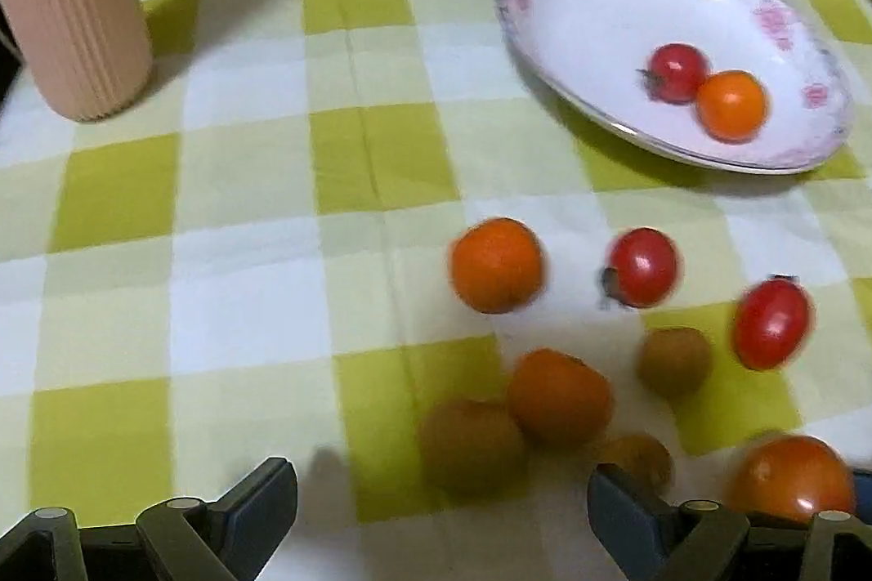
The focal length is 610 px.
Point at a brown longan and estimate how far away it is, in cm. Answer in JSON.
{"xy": [471, 454], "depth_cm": 17.1}
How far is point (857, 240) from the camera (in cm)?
24.7
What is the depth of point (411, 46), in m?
0.270
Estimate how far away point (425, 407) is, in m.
0.196
